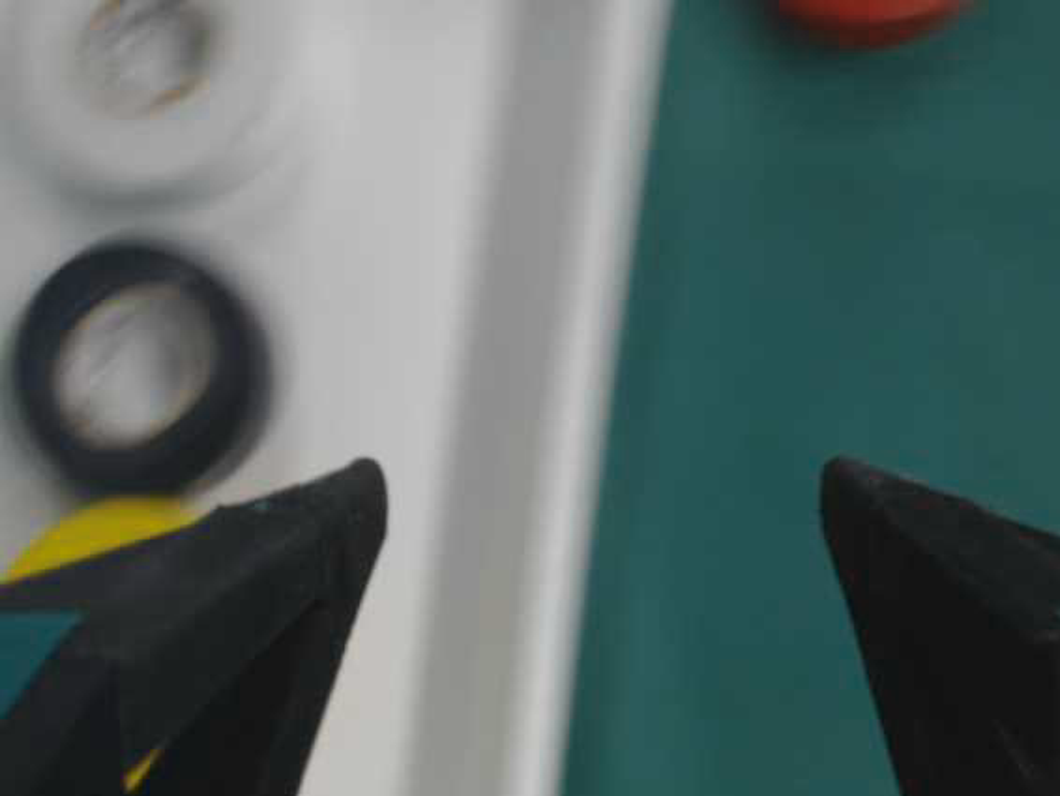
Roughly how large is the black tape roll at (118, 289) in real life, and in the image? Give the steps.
Real size ≈ 6.8 cm
Edge pixels: (60, 268), (214, 466)
Size in the image = √((214 − 60)² + (466 − 268)²) = 251 px
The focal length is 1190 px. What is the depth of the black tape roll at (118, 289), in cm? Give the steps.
Depth = focal length × real size ÷ size in the image = 1190 × 6.8 ÷ 251 = 32.2 cm
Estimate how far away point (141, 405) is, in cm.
32.3
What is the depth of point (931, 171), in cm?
32.8
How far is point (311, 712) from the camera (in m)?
0.138
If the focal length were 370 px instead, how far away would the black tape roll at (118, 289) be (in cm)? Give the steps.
Depth = focal length × real size ÷ size in the image = 370 × 6.8 ÷ 251 = 10.0 cm
